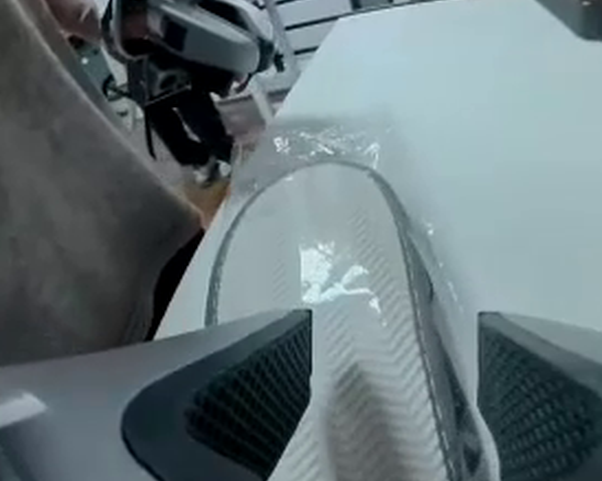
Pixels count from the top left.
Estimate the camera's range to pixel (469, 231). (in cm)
17.6

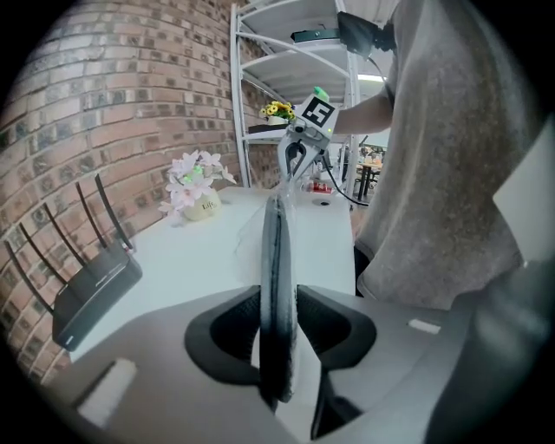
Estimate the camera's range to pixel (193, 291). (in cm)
17.4

